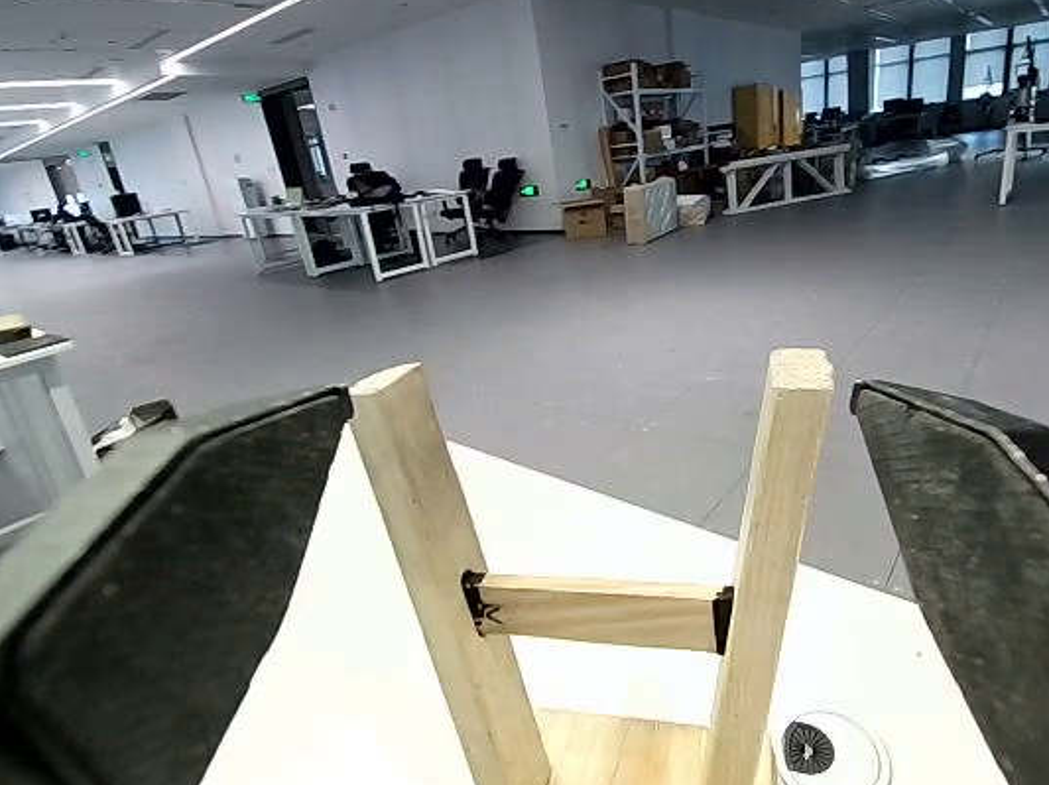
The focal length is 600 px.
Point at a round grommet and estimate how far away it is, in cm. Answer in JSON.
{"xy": [811, 752], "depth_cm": 28.4}
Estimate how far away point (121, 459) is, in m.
0.064
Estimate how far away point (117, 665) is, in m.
0.052
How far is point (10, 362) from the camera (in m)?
1.255
